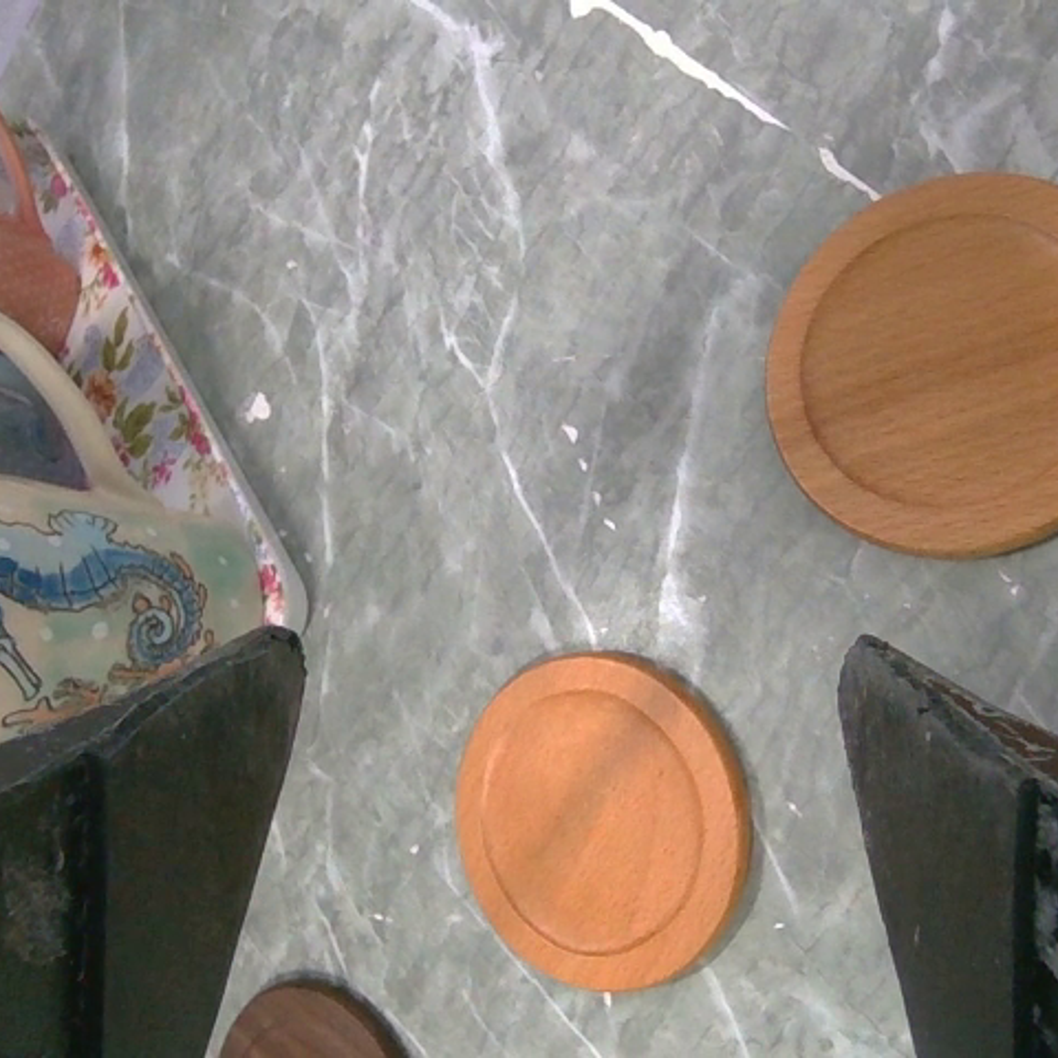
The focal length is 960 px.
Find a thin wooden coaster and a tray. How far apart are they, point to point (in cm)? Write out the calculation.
Thin wooden coaster: pixel (602, 823), depth: about 25.6 cm
Tray: pixel (175, 424), depth: about 36.5 cm
Difference across the image: about 20.4 cm
Depth difference = 36.5 - 25.6 = 10.9 cm
Total distance = sqrt(difference across the image^2 + depth difference^2) = sqrt(20.4^2 + 10.9^2) = 23.1 cm
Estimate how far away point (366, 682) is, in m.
0.310
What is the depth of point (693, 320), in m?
0.262
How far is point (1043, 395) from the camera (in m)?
0.210
